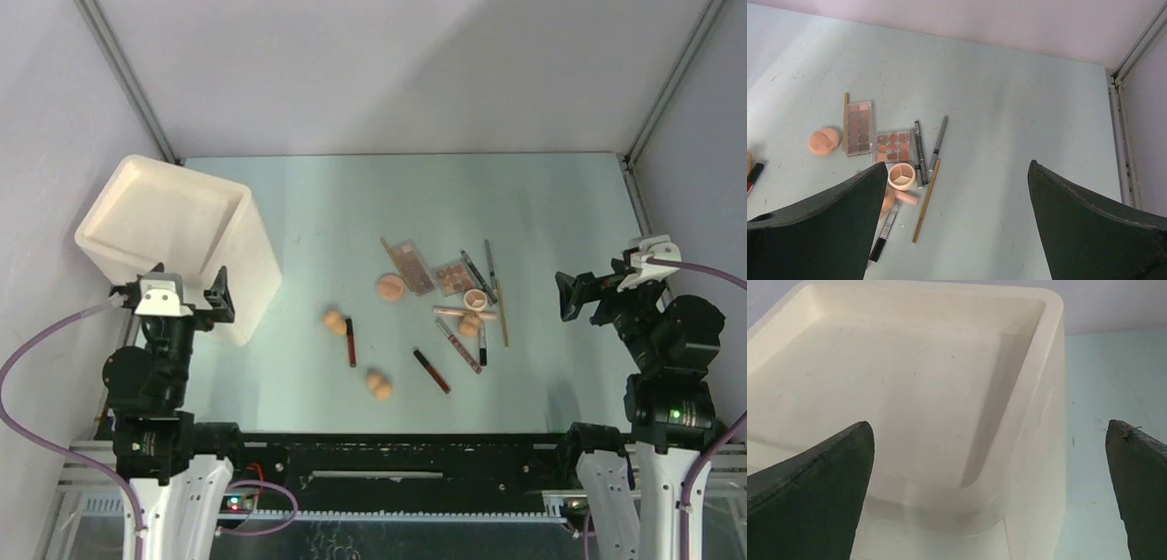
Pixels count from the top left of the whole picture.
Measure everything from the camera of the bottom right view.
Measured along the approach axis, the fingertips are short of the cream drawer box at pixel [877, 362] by 14.2 cm.
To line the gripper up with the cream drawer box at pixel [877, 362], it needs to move 9.5 cm to the left.
